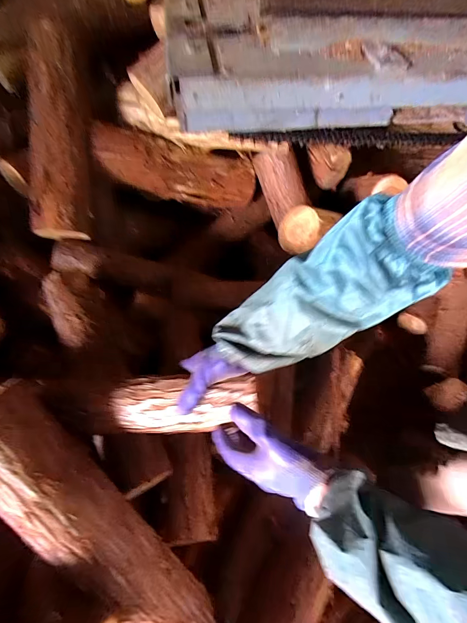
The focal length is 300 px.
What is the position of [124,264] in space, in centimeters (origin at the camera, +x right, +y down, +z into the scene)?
(-30.9, -13.3, 86.5)

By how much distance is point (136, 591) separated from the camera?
0.415m

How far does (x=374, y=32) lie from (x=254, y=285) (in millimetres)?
557

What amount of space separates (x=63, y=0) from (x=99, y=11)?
93mm

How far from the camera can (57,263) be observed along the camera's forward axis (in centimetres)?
81.0

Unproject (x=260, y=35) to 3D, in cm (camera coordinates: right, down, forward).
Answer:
(4.1, -41.1, 45.3)

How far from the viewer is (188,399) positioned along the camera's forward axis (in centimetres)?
43.2

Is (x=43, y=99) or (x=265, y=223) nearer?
(x=43, y=99)

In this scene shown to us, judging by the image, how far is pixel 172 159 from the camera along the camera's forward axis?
2.936 feet

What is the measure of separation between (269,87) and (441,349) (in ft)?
3.437

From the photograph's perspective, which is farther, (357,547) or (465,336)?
(465,336)

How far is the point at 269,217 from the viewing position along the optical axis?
3.619 feet

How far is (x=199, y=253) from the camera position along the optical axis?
106.2 cm

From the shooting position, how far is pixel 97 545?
0.398 m

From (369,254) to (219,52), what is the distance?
393 millimetres

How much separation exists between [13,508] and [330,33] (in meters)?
0.775

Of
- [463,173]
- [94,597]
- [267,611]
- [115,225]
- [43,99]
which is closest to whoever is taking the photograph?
[463,173]

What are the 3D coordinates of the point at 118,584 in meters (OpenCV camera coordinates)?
(-0.154, 0.364, 0.406)

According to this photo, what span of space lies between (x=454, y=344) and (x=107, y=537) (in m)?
1.157

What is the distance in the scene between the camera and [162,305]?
0.878 m

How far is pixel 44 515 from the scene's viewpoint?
377 mm

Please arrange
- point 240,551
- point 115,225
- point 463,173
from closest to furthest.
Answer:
point 463,173, point 240,551, point 115,225

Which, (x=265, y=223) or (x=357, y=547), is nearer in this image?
(x=357, y=547)
